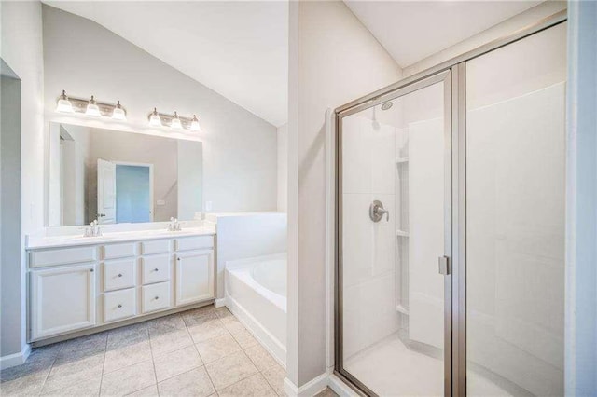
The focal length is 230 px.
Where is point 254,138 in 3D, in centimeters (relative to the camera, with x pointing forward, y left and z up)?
(338, 64, 87)

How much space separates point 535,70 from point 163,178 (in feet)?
11.0

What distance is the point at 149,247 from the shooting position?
90.1 inches

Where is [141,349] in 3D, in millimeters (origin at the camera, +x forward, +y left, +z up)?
(1869, 1253, -1208)

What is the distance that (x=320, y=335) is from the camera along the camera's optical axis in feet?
4.89

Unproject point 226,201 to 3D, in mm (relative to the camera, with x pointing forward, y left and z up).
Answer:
(3176, 979, -44)

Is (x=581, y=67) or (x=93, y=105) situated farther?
(x=93, y=105)

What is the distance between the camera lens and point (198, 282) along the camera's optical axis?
253 cm

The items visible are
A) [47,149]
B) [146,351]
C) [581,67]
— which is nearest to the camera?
[581,67]

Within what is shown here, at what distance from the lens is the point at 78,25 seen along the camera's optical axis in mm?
2340

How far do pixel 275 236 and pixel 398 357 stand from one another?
5.99ft

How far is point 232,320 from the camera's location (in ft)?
7.66

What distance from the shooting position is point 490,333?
1.31m

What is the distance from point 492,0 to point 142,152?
10.8ft

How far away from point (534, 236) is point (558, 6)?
1.28 metres

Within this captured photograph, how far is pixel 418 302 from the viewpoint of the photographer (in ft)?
5.49

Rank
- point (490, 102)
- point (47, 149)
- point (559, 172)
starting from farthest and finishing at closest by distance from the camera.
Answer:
1. point (47, 149)
2. point (490, 102)
3. point (559, 172)

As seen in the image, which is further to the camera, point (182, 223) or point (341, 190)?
point (182, 223)

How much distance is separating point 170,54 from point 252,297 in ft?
9.02

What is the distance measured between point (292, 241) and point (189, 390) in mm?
1138

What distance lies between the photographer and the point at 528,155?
129 cm

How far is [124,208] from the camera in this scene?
8.45ft

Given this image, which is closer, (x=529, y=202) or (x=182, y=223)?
(x=529, y=202)
